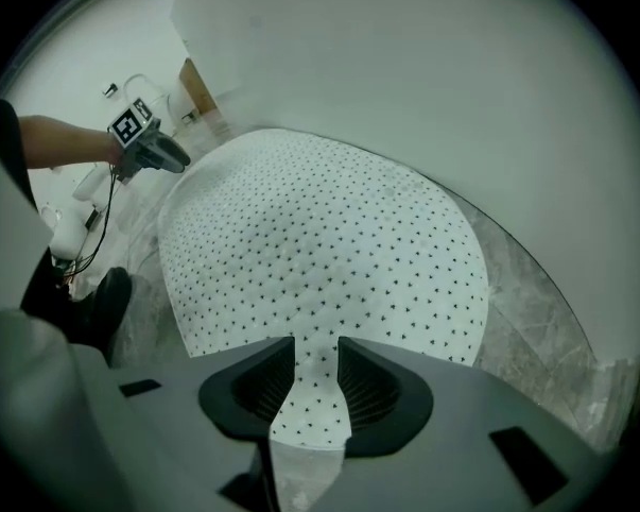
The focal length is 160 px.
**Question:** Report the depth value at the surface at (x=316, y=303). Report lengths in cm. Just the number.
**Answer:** 15.7

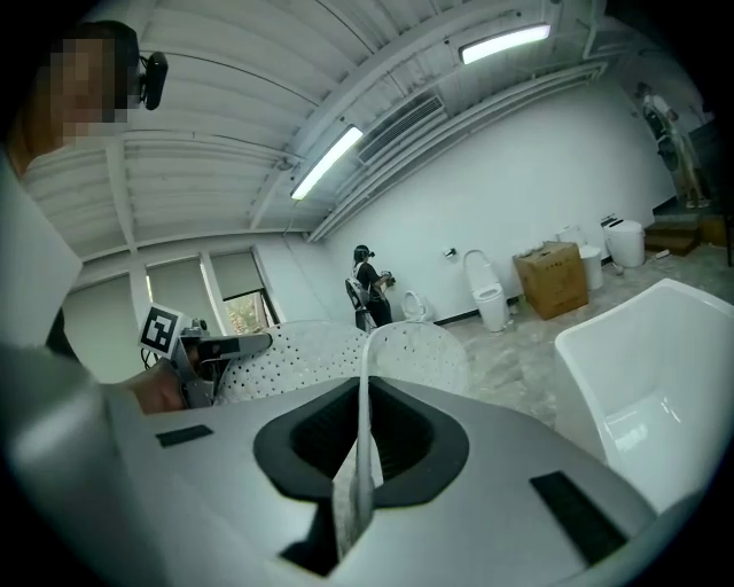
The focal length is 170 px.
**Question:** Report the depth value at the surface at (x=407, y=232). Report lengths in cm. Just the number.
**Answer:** 277.2

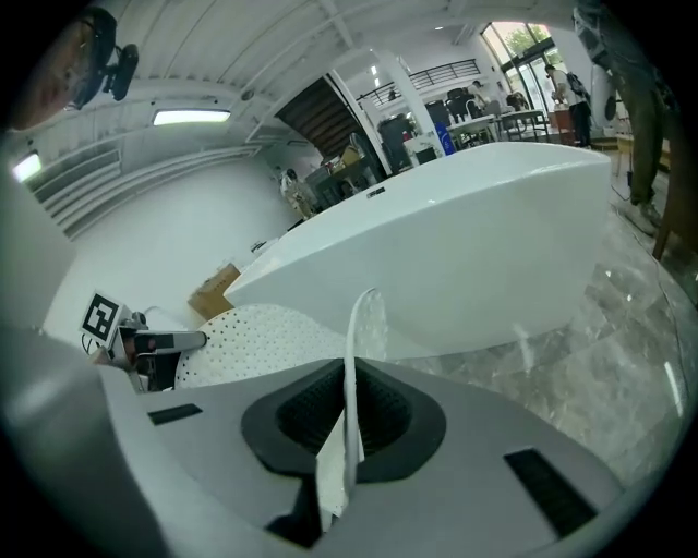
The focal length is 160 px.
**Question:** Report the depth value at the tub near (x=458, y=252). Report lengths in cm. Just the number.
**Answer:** 30.1

